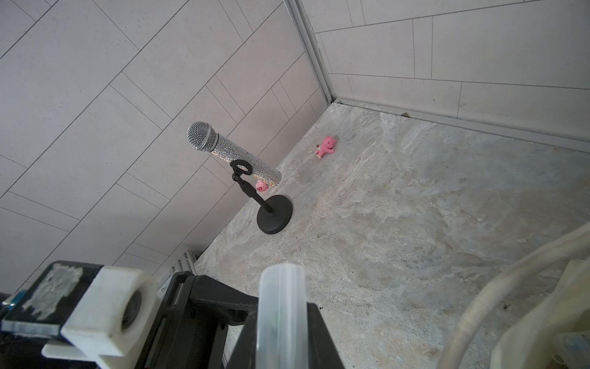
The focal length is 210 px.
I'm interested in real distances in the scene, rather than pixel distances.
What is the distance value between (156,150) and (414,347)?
0.69 metres

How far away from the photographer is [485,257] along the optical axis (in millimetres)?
333

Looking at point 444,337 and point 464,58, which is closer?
point 444,337

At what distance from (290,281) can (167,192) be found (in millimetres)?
646

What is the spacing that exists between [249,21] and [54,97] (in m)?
0.46

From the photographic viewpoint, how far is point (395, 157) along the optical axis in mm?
503

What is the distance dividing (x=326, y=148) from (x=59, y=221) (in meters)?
0.72

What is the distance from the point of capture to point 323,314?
1.361 feet

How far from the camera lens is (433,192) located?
0.42 metres

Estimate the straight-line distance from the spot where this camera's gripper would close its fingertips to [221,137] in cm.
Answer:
37.5

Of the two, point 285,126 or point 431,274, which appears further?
point 285,126

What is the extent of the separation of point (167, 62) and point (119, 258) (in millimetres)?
545

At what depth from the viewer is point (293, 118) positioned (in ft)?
2.37

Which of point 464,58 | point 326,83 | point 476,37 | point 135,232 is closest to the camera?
point 476,37

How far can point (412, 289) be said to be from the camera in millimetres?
361

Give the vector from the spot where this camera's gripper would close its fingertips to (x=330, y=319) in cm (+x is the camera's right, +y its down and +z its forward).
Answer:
(8.7, 17.4, 30.8)

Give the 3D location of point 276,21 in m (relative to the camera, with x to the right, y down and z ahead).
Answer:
(-0.026, -0.443, 0.566)

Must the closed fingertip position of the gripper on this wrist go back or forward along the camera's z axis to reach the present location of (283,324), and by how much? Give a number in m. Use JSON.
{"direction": "back", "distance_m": 0.020}

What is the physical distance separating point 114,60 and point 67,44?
0.233 feet

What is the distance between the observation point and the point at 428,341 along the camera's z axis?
318mm

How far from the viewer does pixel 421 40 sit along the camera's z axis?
40.6cm

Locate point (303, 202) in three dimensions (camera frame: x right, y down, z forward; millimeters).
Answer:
(50, 18, 582)

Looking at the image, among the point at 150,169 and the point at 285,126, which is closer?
the point at 150,169

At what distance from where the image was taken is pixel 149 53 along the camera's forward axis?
46.8 centimetres

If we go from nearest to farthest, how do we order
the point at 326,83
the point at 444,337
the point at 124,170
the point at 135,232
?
1. the point at 444,337
2. the point at 124,170
3. the point at 135,232
4. the point at 326,83

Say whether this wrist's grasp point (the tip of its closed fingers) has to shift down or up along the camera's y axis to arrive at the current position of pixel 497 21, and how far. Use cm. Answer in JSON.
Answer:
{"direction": "up", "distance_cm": 29.6}

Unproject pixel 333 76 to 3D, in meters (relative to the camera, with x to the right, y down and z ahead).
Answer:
(0.150, -0.350, 0.653)
